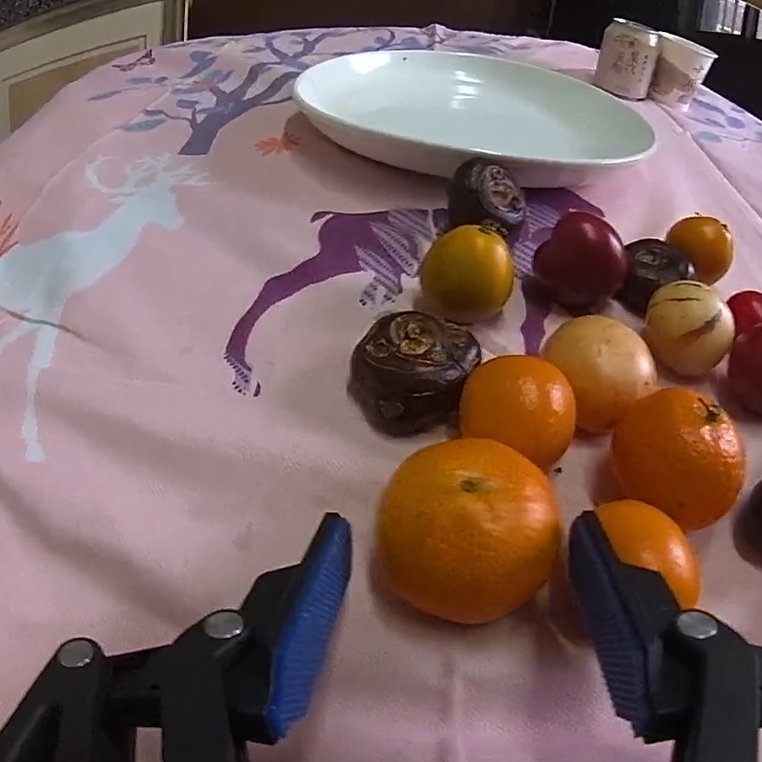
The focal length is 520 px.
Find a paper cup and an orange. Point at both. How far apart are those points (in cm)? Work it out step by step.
Paper cup: pixel (684, 64), depth: about 46.1 cm
Orange: pixel (468, 518), depth: about 11.1 cm
Gap in the image plane: about 47.7 cm
Depth gap = 46.1 - 11.1 = 35.0 cm
Straight-line distance = sqrt(gap in the image plane^2 + depth gap^2) = sqrt(47.7^2 + 35.0^2) = 59.2 cm
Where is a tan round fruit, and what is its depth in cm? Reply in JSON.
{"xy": [688, 323], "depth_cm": 18.9}
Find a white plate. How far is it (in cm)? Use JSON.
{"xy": [407, 110], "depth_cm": 35.1}
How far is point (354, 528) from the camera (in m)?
0.144
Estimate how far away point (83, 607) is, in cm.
11.0
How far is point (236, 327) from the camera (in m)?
0.191
